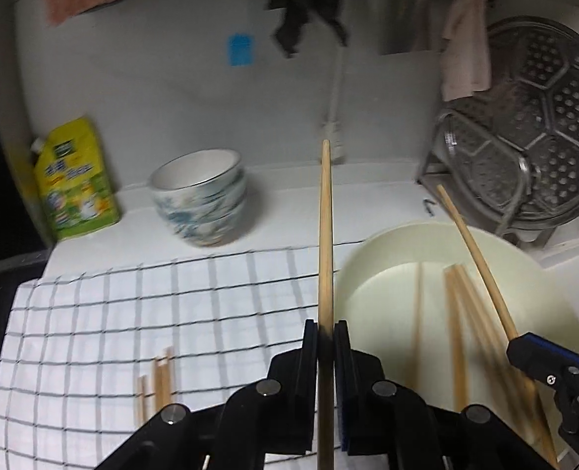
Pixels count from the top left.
> Could you estimate how far the spot at pixel column 208, row 327 is from the camera?
310 mm
> What's the depth of the white counter @ column 375, row 198 in this frame?
499 mm
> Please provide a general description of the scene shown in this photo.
The photo shows a pale work surface partly covered by a white area with a dark grid pattern, with a stack of bowls and a yellow packet standing towards the back. A large, round, cream-coloured container on the right holds several slender wooden sticks. Black gripper parts are visible in the foreground, and an upright wooden stick is positioned between the jaws.
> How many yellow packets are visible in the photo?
One yellow packet.
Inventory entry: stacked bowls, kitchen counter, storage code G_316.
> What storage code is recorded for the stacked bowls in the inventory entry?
The storage code recorded for the stacked bowls is G_316.
> Guess how far the spot at pixel column 196, row 249 is from the lens.
401 mm
> How far is the checked cloth @ column 102, row 316 from where the picture was taken?
306 mm
